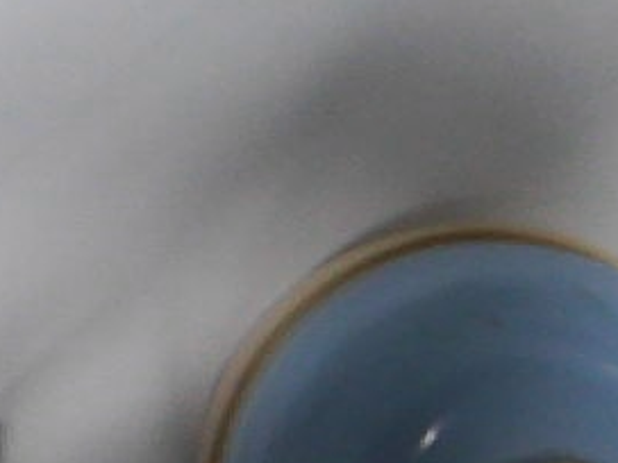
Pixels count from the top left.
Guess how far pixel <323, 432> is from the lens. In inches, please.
~4.1 in

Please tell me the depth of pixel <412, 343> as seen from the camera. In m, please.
~0.104 m

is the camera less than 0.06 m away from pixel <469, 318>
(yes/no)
no

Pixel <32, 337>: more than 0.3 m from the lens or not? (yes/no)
no

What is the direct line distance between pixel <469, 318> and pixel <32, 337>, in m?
~0.054 m

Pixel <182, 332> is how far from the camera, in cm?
~13.3 cm

